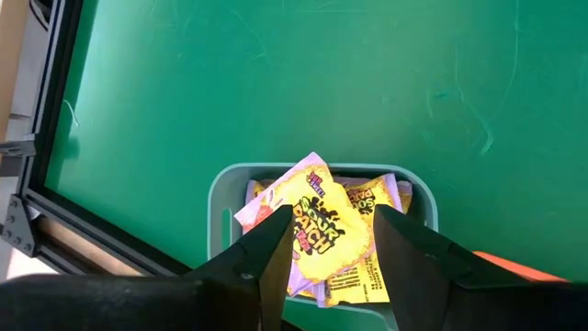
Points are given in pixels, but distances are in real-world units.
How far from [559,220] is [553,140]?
0.181 feet

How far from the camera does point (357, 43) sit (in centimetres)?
24.3

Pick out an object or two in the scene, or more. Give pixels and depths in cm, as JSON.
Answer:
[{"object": "sweets", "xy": [332, 253], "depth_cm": 18.7}, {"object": "pale bin", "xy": [230, 188], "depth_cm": 23.4}]

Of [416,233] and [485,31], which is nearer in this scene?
[416,233]

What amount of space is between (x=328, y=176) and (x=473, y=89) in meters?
0.13

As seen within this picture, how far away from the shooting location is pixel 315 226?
0.19m

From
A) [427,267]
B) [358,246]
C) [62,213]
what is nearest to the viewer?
[427,267]

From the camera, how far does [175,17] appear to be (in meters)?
0.30

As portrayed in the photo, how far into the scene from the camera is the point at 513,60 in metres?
0.21

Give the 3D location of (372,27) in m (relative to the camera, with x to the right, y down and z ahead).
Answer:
(0.061, -0.114, 0.239)

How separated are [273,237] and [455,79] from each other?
0.21 metres

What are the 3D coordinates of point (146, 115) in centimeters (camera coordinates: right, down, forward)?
(-16.0, -5.6, 31.5)

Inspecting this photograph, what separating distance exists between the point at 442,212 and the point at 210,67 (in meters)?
0.24

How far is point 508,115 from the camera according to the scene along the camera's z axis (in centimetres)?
21.0

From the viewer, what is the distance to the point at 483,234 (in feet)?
0.71

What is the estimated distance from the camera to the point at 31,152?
0.35 meters

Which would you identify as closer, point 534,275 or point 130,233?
point 534,275

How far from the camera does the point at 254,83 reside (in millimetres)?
274
